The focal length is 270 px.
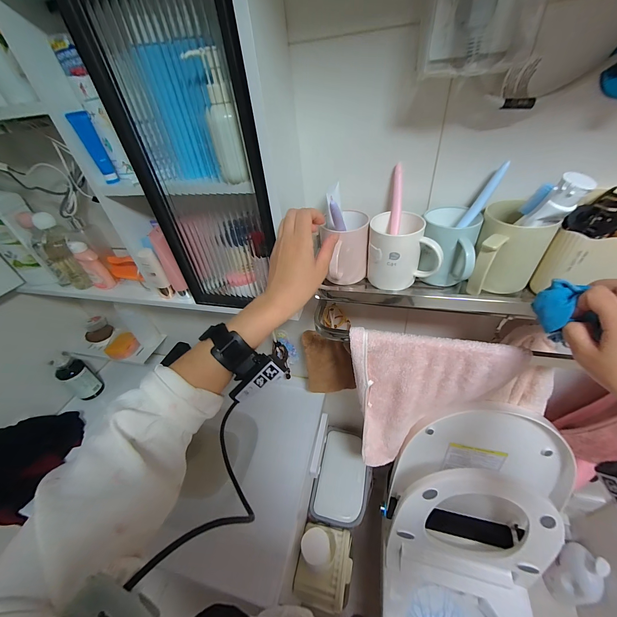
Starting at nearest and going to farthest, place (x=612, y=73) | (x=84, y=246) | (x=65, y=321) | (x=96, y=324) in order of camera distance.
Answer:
(x=612, y=73), (x=84, y=246), (x=96, y=324), (x=65, y=321)

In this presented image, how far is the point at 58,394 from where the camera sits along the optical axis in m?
0.82

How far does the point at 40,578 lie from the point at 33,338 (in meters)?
1.28

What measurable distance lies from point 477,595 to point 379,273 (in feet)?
3.30

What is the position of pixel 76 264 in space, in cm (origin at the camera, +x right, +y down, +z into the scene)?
(-51.5, -9.7, 60.4)

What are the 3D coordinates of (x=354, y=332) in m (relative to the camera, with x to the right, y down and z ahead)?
(0.076, 0.040, 0.450)

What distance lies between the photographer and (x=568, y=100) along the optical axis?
315 mm

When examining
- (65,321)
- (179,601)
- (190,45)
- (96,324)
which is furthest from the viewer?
(65,321)

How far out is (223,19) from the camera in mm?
265

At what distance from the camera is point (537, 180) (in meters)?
0.37

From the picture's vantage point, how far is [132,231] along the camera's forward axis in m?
0.52

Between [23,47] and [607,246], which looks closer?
[607,246]

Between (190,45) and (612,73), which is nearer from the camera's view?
(612,73)

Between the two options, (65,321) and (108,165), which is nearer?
(108,165)

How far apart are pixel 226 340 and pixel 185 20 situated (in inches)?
15.83

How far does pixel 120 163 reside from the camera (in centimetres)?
46.5

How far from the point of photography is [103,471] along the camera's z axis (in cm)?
22.8

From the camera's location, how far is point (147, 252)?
52.3 cm

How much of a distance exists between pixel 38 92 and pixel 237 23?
0.33 metres

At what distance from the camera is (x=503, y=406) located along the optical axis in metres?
0.59

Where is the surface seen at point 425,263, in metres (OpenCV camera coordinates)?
(0.183, -0.071, 0.425)

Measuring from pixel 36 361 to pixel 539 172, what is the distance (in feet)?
5.42

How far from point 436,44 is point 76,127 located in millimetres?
508
